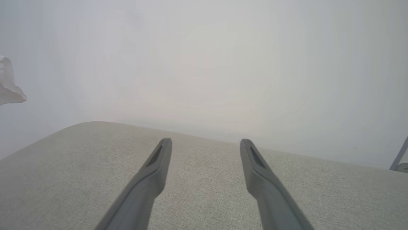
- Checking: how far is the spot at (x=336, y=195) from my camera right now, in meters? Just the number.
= 0.262
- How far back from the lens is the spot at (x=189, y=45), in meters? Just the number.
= 0.498
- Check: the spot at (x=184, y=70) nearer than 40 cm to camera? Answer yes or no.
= no
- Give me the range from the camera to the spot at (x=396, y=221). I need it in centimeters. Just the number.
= 21.9
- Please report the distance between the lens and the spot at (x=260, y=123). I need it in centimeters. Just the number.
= 52.0
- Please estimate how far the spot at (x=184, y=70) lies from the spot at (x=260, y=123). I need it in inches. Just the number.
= 10.9
